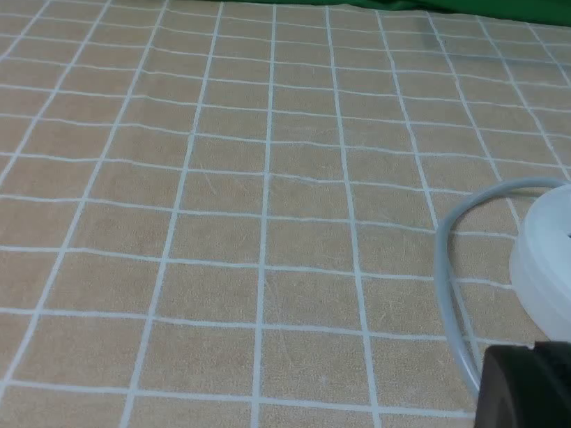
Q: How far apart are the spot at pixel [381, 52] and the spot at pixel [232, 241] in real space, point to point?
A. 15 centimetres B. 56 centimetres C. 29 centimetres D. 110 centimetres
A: C
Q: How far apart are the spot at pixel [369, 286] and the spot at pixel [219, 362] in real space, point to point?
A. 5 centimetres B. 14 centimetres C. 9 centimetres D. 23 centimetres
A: C
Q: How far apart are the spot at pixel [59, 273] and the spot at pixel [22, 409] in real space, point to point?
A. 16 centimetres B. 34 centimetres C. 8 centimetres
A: C
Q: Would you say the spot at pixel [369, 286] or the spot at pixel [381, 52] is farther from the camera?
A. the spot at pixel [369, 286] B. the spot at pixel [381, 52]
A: B
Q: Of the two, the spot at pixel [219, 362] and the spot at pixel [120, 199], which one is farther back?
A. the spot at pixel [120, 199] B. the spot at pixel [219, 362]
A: A
